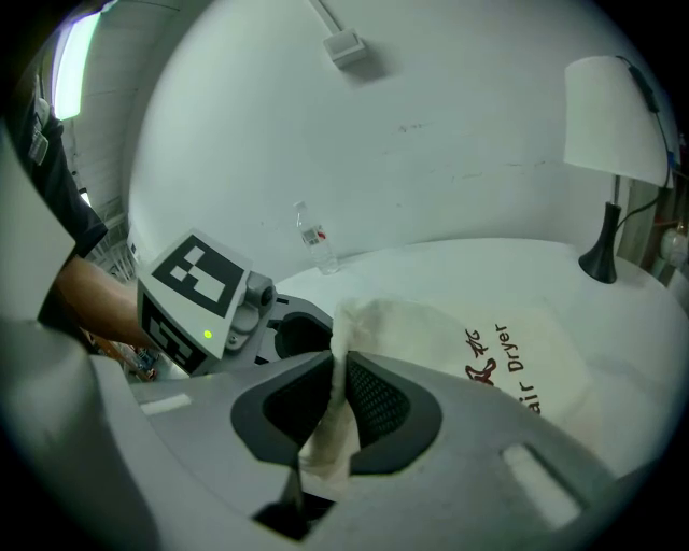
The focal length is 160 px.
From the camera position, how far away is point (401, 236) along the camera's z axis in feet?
1.511

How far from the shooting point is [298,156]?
41.4cm

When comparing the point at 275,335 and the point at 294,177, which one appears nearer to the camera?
the point at 275,335

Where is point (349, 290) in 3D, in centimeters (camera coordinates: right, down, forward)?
(1.6, 4.3, 39.3)

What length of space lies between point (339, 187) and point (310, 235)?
0.164m

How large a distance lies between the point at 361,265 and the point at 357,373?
393 millimetres

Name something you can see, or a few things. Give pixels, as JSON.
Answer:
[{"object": "bag", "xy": [494, 362]}]

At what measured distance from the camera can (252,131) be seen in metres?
0.394

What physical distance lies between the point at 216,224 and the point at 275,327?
82.9 cm

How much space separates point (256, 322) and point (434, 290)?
296 mm

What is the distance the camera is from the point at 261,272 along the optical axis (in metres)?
0.755

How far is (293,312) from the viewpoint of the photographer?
157mm

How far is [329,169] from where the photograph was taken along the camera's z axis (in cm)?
41.5

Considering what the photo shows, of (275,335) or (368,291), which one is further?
(368,291)

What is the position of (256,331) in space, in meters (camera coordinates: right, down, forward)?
(-0.069, 0.048, 0.118)

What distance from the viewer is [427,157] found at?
326mm

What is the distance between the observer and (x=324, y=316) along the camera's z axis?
17.7 cm
